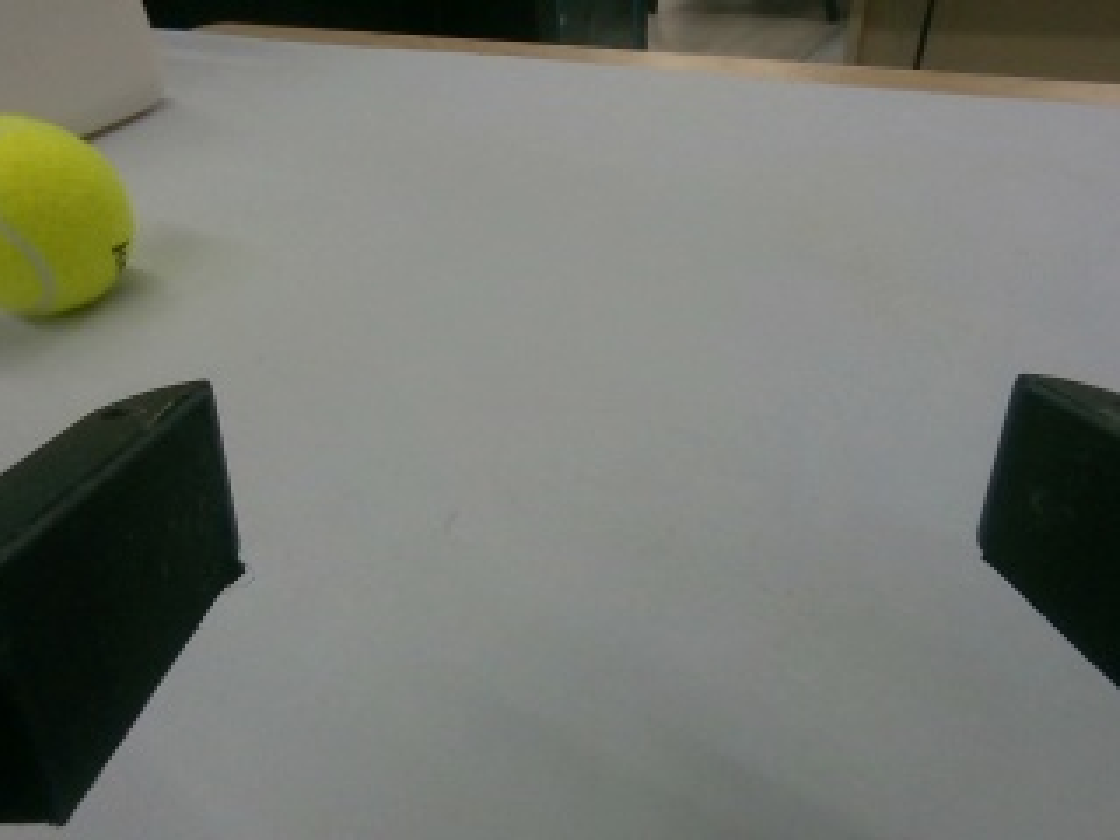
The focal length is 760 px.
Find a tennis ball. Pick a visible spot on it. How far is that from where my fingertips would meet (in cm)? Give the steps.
Where the fingertips would meet: at (612, 463), depth ≈ 11.2 cm
Tennis ball: at (19, 225), depth ≈ 23.9 cm
Ahead = object depth − fingertip depth = 23.9 − 11.2 = 12.7 cm
Right of the fingertips ≈ -17.7 cm
Down from the fingertips ≈ -6.8 cm
Straight-line distance = √(ahead² + right² + down²) = √(12.7² + (-17.7)² + (-6.8)²) = 22.8 cm
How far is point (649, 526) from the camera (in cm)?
17.4
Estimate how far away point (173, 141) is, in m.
0.417
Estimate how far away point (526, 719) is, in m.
0.141
